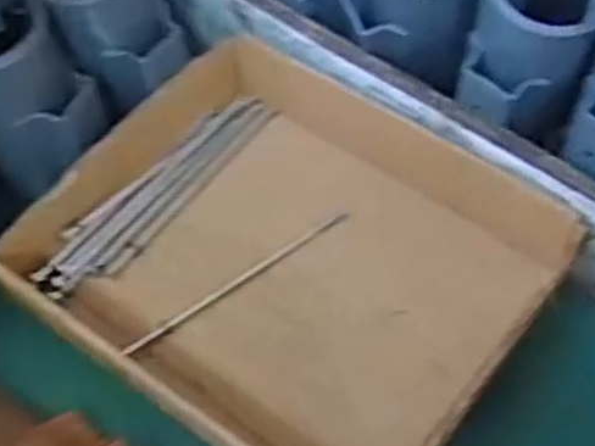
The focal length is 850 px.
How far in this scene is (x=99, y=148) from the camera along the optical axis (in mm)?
598

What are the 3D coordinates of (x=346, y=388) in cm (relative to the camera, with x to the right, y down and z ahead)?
(3.2, 10.6, 54.0)

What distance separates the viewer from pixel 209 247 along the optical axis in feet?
1.93

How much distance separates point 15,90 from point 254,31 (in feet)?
0.57

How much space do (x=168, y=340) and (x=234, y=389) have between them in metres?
0.06

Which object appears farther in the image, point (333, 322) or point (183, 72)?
point (183, 72)

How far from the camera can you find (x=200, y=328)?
55.9cm

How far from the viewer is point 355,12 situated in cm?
59.2

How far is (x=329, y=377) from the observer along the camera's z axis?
0.54 metres

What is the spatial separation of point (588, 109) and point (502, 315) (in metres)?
0.14

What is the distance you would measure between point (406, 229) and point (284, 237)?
0.09 meters

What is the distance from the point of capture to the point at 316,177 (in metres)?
0.60

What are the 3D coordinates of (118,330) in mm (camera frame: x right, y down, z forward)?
(-114, 70, 560)

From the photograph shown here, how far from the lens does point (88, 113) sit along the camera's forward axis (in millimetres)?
596

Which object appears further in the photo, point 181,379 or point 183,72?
point 183,72

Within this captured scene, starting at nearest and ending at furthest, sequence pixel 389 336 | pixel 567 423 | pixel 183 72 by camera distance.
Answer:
pixel 567 423 < pixel 389 336 < pixel 183 72

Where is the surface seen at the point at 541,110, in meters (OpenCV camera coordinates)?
(0.167, -0.077, 0.568)

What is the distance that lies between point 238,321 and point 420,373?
124 mm

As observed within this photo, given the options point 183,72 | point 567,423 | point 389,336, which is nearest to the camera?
point 567,423

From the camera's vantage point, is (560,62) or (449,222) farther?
(449,222)

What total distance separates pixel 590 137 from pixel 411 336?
0.565 ft

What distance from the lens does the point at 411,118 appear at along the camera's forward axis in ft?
1.90

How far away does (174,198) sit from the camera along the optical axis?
61.0 cm
